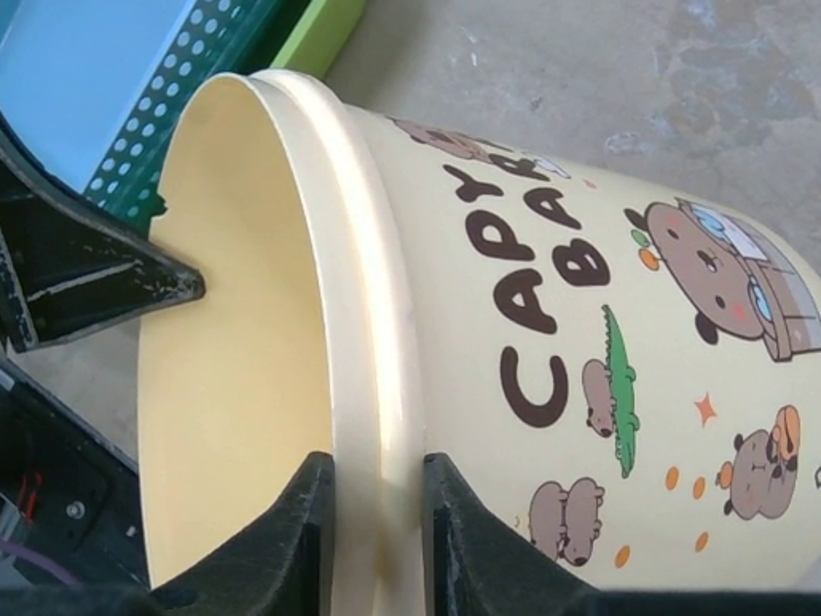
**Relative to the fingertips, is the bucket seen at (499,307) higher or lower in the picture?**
higher

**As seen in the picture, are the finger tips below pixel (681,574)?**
no

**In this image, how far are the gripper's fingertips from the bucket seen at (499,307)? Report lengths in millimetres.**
47 mm

